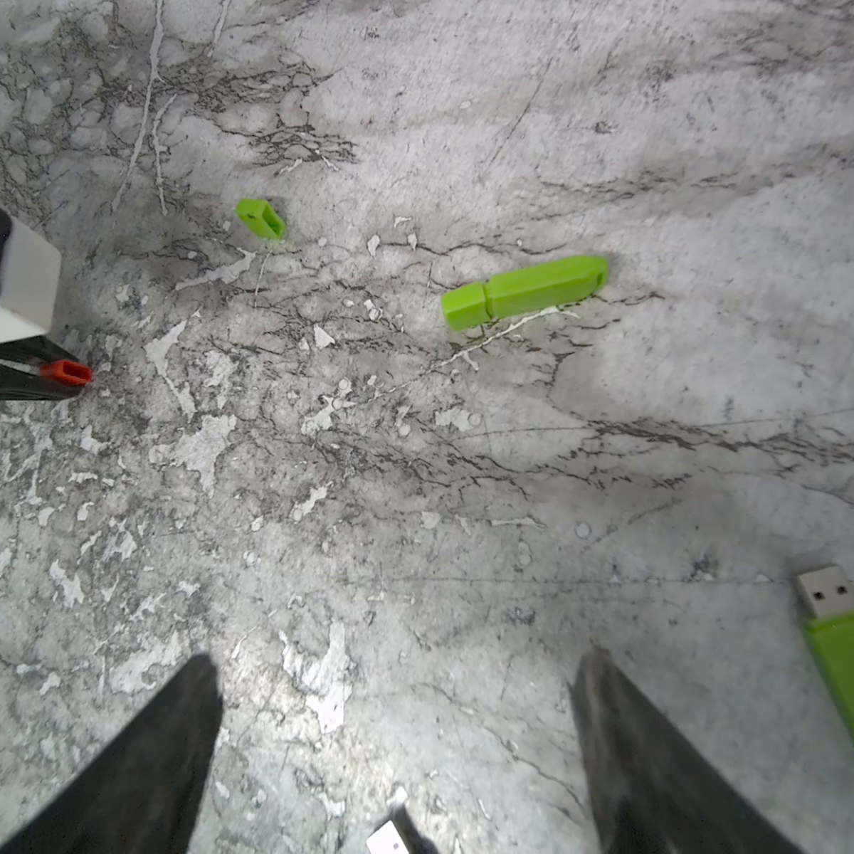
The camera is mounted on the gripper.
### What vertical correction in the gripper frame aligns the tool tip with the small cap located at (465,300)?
41mm up.

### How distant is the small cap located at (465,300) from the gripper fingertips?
Around 135mm.

